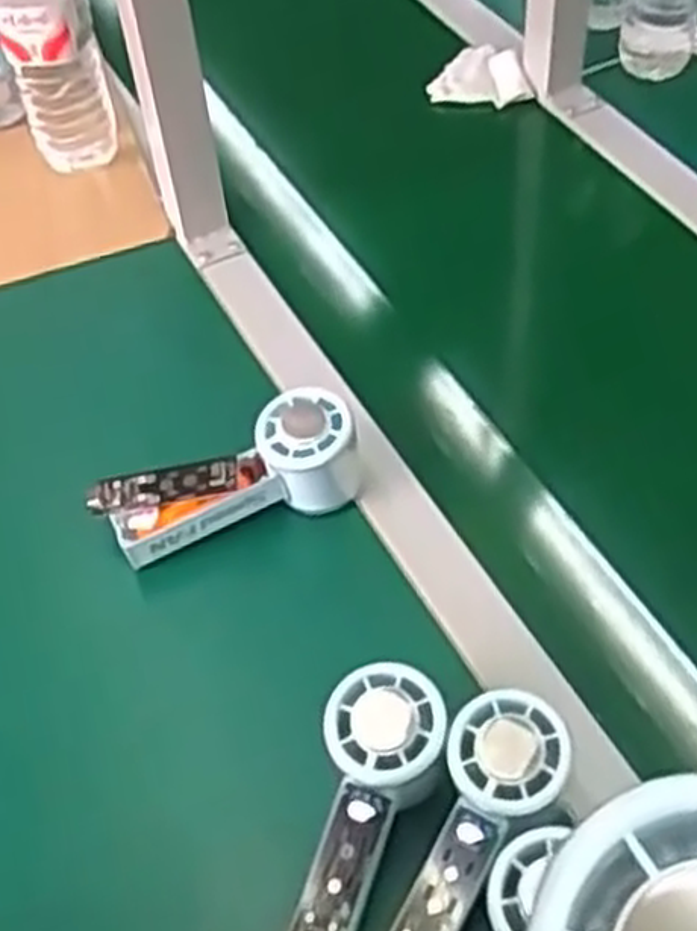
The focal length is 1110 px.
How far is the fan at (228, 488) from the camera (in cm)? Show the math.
Opposite edges: (117, 545), (356, 429)
Real size ≈ 15.4 cm
Apparent size = √((356 − 117)² + (545 − 429)²) = 266 px
Distance = focal length × real size / apparent size = 1110 × 15.4 / 266 = 64.3 cm
